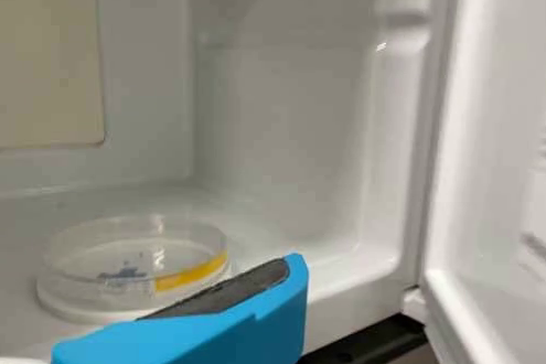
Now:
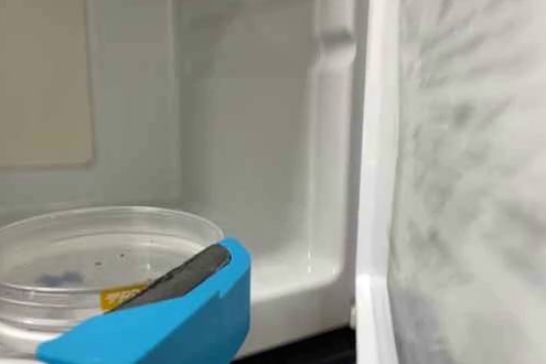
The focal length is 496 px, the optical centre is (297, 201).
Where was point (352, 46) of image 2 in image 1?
[425, 29]
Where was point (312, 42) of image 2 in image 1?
[372, 23]
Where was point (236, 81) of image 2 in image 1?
[269, 58]
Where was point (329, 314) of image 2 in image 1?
[387, 305]
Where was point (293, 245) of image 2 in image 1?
[340, 233]
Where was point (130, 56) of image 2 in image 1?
[144, 28]
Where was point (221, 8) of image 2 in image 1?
out of view
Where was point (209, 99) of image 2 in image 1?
[232, 77]
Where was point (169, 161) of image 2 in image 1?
[181, 140]
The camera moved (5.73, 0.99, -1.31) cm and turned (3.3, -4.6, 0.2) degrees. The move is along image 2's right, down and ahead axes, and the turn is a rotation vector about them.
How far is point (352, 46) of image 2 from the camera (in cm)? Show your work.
Same point in image 1: (425, 29)
Lens distortion: small
Corrected for the turn = (425, 29) rotated by (-3.3, 4.6, -0.2) degrees = (465, 56)
Disparity in x = 465 - 352 = 113 px
Pixels from centre = 465 - 297 = 168 px
Depth = (focal length × move right - pixels from centre × move ahead) / disparity = (496 × 5.73 - 168 × (-1.31)) / 113 = (2842.08 - (-220.08)) / 113 = 3062.16 / 113 = 27.1 cm
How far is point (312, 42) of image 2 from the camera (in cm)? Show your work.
Same point in image 1: (372, 23)
Lens distortion: small
Corrected for the turn = (372, 23) rotated by (-3.3, 4.6, -0.2) degrees = (411, 52)
Disparity in x = 411 - 312 = 99 px
Pixels from centre = 411 - 297 = 114 px
Depth = (focal length × move right - pixels from centre × move ahead) / disparity = (496 × 5.73 - 114 × (-1.31)) / 99 = (2842.08 - (-149.34)) / 99 = 2991.42 / 99 = 30.2 cm
